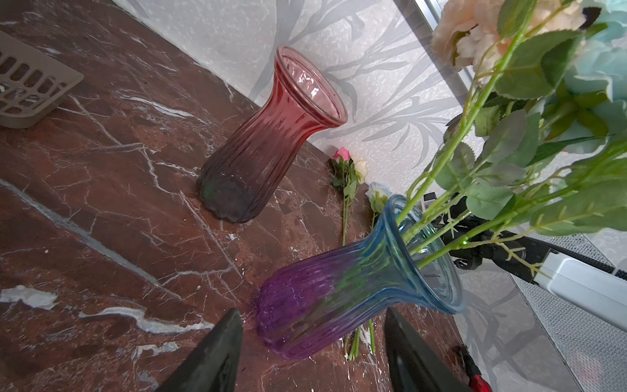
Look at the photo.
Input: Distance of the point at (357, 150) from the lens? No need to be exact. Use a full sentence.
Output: The distance from the camera to the point at (357, 150) comes out to 73 centimeters.
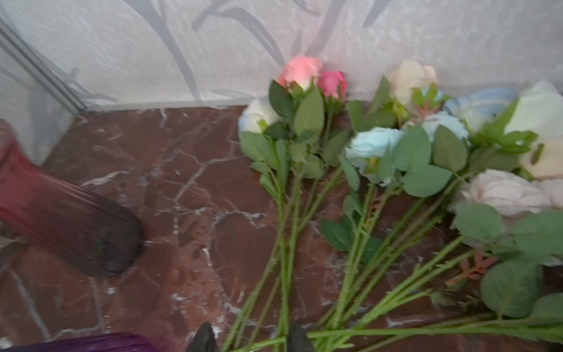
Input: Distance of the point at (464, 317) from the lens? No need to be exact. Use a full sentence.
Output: The distance from the camera to the point at (464, 317) comes out to 26 centimeters.
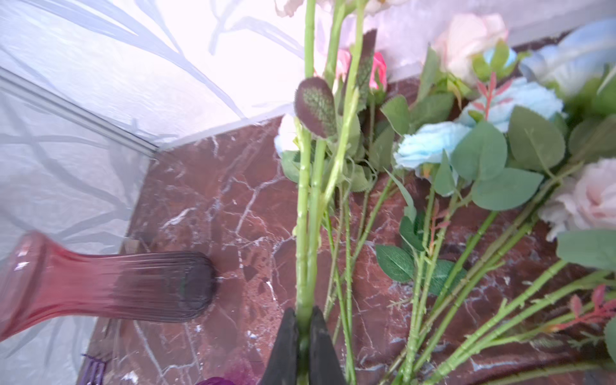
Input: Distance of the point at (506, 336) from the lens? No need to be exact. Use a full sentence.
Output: The distance from the camera to the point at (506, 336) comes out to 18 centimeters.
